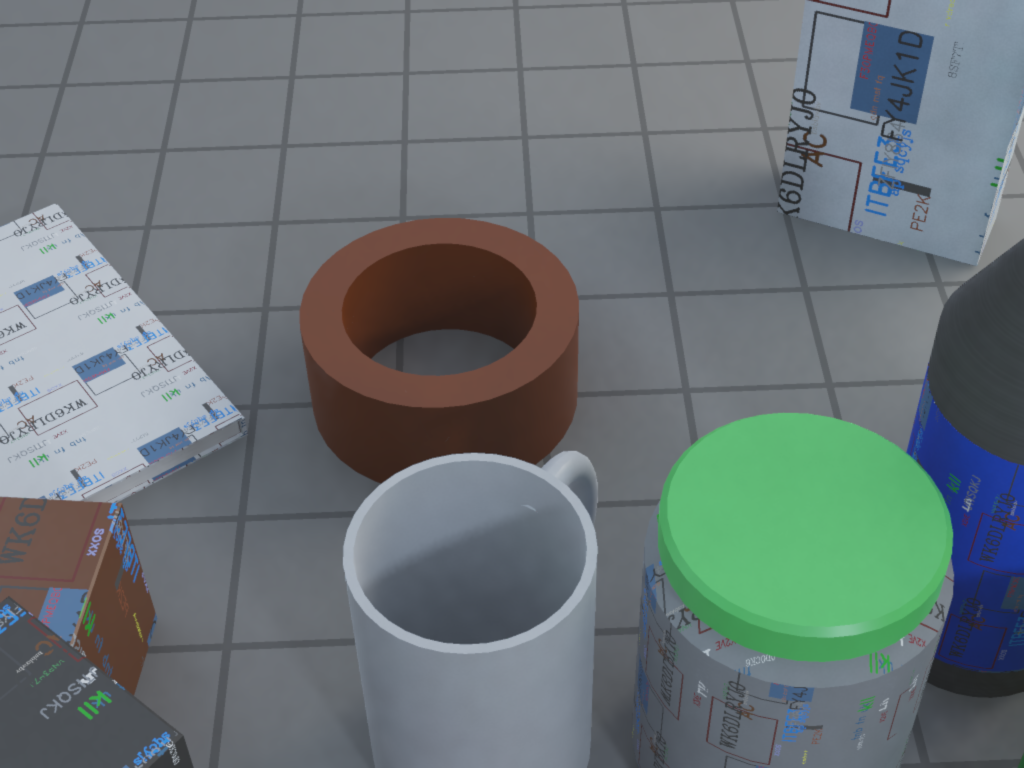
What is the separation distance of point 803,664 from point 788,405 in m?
0.225

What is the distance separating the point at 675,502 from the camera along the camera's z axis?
0.431 metres

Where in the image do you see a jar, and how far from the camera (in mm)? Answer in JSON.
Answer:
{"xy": [789, 599], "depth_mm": 407}

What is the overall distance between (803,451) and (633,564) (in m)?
0.139

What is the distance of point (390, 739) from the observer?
468 mm

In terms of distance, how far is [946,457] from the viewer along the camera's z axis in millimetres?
464

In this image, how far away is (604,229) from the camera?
0.704m

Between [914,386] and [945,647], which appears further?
[914,386]

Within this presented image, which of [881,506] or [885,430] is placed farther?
[885,430]

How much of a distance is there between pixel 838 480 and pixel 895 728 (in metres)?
0.075

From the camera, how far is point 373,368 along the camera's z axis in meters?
0.574

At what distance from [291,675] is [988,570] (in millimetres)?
237

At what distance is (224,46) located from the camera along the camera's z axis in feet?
2.675

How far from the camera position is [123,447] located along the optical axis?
0.599 m

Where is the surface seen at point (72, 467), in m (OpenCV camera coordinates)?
(-0.169, 0.032, 0.592)

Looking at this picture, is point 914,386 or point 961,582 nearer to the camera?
point 961,582

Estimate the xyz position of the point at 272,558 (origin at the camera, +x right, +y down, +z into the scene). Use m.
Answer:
(-0.089, 0.065, 0.573)

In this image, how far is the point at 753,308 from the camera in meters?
0.664
